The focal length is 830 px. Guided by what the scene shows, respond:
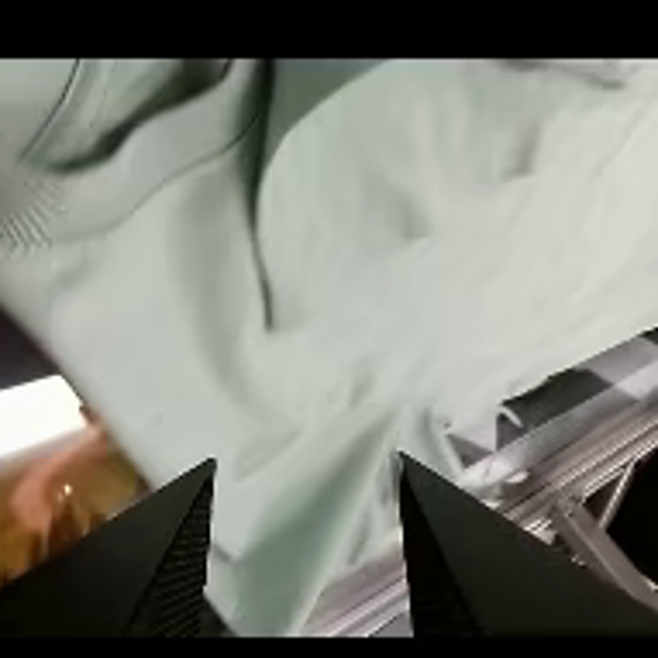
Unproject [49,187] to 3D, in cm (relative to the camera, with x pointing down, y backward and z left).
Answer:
(-3.8, -21.9, 7.4)

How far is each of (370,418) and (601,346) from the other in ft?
0.763

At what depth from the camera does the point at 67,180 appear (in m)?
0.221

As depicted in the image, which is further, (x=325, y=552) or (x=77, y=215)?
(x=325, y=552)

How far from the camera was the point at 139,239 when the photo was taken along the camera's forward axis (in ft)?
0.815

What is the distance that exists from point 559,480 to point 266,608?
329 millimetres

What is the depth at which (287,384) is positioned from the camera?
340 mm

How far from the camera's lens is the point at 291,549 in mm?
411

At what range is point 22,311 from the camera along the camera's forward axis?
0.235 metres

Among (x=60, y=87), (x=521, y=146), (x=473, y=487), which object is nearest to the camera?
(x=60, y=87)

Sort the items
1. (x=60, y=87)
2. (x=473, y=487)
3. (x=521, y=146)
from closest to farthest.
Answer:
1. (x=60, y=87)
2. (x=521, y=146)
3. (x=473, y=487)

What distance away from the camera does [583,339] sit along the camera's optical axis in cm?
53.9

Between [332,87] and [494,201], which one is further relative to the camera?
[494,201]

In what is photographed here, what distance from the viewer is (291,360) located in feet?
1.091

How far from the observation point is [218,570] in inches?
14.91

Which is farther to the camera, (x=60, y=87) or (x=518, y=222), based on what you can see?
(x=518, y=222)

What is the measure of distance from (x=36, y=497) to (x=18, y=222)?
0.353ft

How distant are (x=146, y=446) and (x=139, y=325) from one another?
57mm

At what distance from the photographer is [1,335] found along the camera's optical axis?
0.234m

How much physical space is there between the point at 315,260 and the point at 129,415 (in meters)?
0.089

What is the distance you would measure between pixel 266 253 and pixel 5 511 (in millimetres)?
125

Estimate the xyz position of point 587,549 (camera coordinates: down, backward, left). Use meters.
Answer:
(0.163, -0.610, -0.190)

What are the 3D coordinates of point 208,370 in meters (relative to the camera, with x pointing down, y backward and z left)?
(0.015, -0.300, 0.044)
